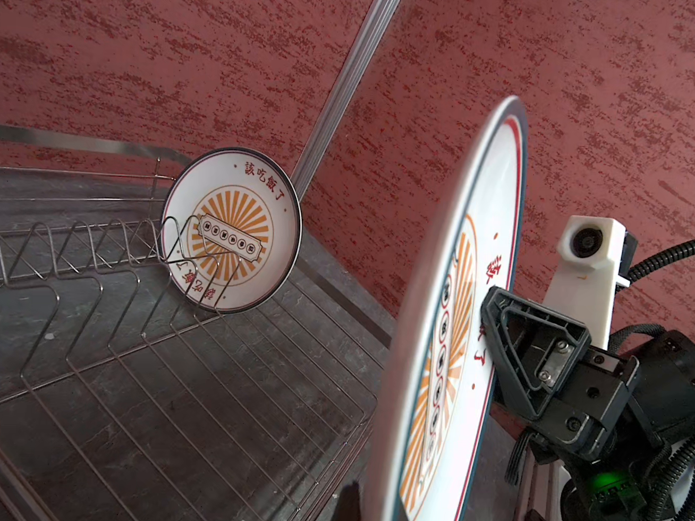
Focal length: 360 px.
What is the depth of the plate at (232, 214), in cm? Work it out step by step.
Physical size ≈ 17.7 cm
Edge pixels: (211, 308), (251, 150)
Size in pixels = sqrt((251 - 211)^2 + (308 - 150)^2) = 163 px
Depth = focal length * physical size / size in pixels = 360 * 17.7 / 163 = 39.1 cm
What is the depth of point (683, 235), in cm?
55.5
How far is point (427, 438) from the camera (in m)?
0.136
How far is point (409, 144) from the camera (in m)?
0.747
